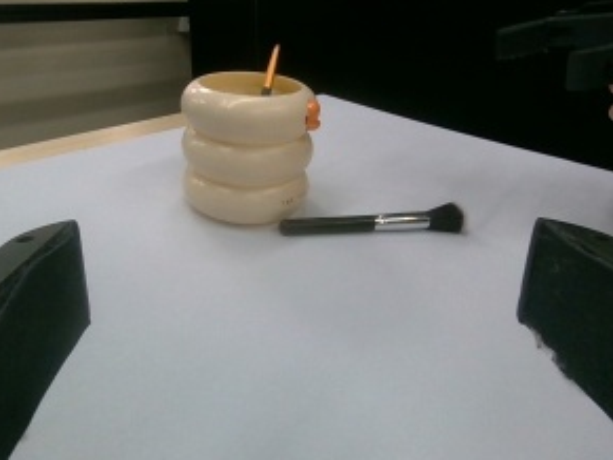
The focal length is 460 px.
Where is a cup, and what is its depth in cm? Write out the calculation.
Pixel: (247, 148)
Edges: (184, 148), (312, 148)
Size in pixels = 312 - 184 = 128 px
Real size ≈ 9.6 cm
Distance = focal length * real size / size in pixels = 460 * 9.6 / 128 = 34.5 cm
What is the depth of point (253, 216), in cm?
34.2
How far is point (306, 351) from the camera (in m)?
0.24
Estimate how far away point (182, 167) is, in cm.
44.3
